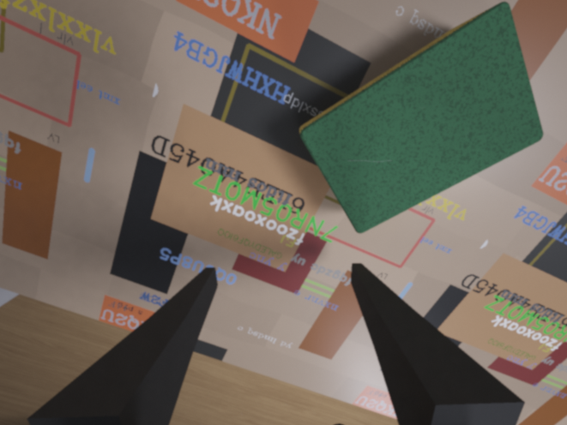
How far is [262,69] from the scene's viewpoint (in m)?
0.166

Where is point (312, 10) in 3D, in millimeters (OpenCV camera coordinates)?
(18, -121, 153)

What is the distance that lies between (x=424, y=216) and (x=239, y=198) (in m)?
0.143

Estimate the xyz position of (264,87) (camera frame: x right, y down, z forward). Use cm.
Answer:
(-1.2, -8.2, 17.0)

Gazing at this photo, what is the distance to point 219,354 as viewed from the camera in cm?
25.7

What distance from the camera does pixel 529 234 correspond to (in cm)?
19.8

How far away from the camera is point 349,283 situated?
0.221 m

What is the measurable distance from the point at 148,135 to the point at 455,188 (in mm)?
225

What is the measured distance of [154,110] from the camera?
0.584 feet

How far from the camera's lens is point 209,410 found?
121.4 cm

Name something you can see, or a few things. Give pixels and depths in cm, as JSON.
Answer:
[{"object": "sponge", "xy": [428, 121], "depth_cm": 13.4}]

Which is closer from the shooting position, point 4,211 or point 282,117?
point 282,117

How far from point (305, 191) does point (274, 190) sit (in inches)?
0.94

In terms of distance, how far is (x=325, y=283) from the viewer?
0.729 ft

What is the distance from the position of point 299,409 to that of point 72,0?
1476mm

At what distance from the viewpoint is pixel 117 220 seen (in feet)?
0.686

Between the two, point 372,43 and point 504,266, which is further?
point 504,266

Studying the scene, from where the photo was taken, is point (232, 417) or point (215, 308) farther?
point (232, 417)
